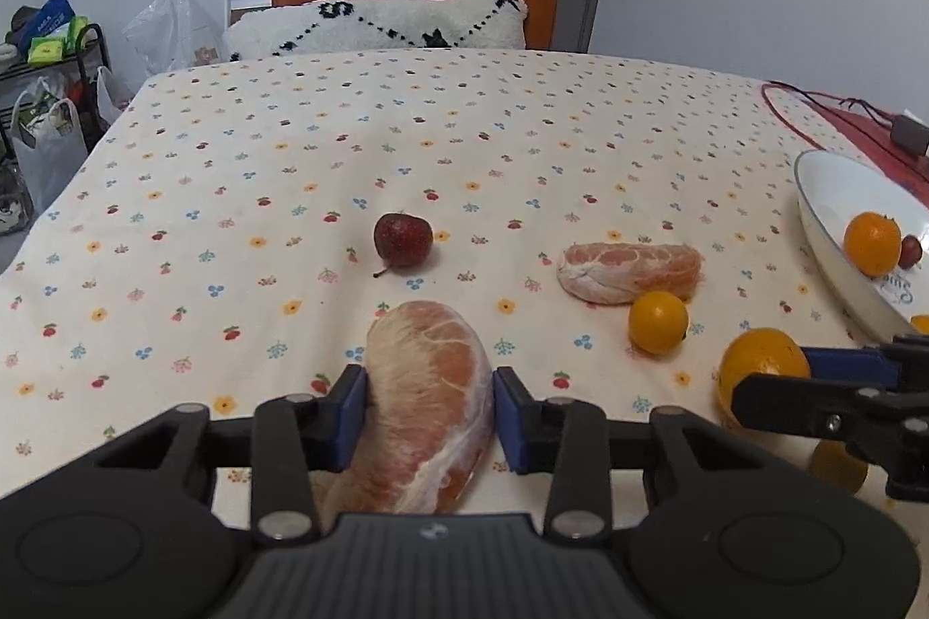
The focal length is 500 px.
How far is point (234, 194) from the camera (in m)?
0.252
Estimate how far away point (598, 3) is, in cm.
174.4
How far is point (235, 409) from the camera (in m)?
0.159
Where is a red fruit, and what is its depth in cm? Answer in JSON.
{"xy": [403, 237], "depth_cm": 20.7}
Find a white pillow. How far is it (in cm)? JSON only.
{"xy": [489, 18], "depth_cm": 74.0}
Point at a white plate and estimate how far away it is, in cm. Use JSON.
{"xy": [836, 188], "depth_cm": 27.9}
